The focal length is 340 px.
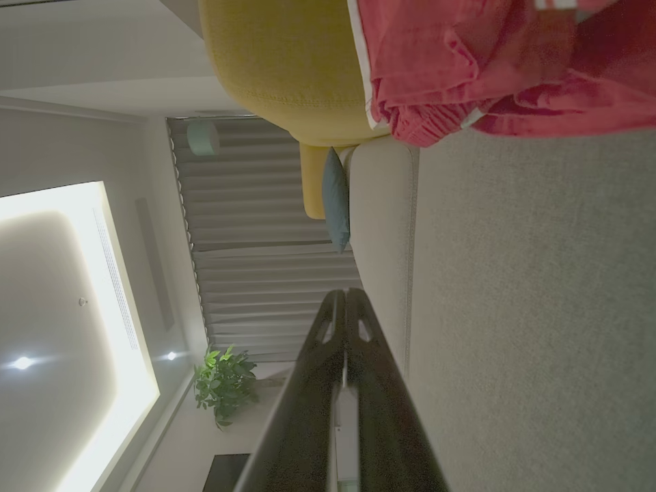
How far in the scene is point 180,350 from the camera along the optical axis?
13.504 ft

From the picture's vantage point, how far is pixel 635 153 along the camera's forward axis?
0.119m

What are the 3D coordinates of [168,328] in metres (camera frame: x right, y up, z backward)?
(-1.864, -0.967, -3.936)

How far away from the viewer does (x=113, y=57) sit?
1722mm

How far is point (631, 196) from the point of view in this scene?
121 mm

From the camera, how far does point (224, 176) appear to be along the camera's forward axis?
151.75 inches

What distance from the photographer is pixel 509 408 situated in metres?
0.196

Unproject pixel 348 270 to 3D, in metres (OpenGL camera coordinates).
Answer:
(0.249, -0.300, -4.092)

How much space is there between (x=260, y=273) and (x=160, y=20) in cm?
281.9

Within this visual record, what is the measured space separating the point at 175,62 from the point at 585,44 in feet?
6.588

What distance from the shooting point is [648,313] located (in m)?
0.114

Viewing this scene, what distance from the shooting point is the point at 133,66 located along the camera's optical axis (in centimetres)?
173.8

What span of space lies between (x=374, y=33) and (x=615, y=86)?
145 mm

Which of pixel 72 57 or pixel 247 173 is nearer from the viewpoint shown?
pixel 72 57

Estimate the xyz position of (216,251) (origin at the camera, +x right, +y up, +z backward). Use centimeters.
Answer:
(-131.7, -6.7, -404.4)

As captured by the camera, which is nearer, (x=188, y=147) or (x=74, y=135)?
(x=74, y=135)

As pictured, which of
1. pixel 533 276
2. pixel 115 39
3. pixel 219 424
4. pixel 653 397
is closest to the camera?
pixel 653 397

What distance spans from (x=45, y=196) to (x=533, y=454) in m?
3.048

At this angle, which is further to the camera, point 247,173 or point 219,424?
point 247,173

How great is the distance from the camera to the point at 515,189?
7.45 inches

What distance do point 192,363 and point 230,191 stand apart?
2257mm

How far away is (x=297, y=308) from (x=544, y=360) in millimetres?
4195

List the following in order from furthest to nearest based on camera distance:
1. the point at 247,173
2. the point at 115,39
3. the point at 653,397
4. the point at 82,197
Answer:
the point at 247,173, the point at 82,197, the point at 115,39, the point at 653,397
